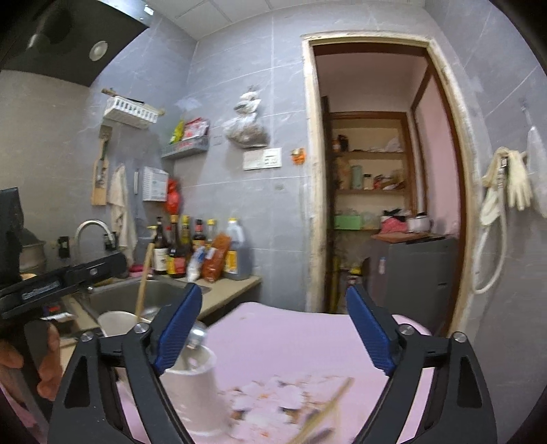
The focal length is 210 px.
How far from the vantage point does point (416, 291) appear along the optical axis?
963 millimetres

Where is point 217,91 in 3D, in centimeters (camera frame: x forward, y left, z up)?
(95.0, 29.3, 75.1)

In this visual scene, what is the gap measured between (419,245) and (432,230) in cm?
67.3

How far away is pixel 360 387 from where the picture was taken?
23.4 cm

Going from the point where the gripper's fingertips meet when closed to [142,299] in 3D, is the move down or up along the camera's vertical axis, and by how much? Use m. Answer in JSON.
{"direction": "down", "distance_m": 0.064}

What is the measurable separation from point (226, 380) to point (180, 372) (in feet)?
0.581

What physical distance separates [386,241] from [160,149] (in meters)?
1.368

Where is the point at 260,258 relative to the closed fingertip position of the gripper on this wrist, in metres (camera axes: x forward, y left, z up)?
(0.767, 0.047, -0.095)

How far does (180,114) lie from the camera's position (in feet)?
3.456

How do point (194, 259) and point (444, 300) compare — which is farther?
point (444, 300)

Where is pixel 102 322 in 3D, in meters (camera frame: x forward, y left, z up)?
(0.192, 0.227, -0.128)

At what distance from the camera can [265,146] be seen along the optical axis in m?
0.863

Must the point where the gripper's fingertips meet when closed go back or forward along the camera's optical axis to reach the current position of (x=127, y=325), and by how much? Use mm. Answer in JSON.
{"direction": "forward", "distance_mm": 94}

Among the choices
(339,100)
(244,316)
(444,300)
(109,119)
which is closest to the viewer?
(244,316)

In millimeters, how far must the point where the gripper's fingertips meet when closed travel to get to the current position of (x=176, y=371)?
125

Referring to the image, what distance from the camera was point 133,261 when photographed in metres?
0.769

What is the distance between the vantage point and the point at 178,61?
3.044 feet

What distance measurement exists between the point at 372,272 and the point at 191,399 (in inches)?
58.07

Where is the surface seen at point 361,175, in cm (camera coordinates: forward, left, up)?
(191.6, -89.2, 52.0)

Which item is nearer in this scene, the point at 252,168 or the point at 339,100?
the point at 252,168

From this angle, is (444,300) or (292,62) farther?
(444,300)

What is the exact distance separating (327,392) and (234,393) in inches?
5.57

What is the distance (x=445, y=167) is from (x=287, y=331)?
1.464m

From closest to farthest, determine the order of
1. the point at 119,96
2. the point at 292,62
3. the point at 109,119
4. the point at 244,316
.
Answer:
the point at 244,316
the point at 119,96
the point at 109,119
the point at 292,62

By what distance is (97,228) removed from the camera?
2.147ft

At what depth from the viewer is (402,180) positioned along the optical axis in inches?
70.09

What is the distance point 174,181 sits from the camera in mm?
992
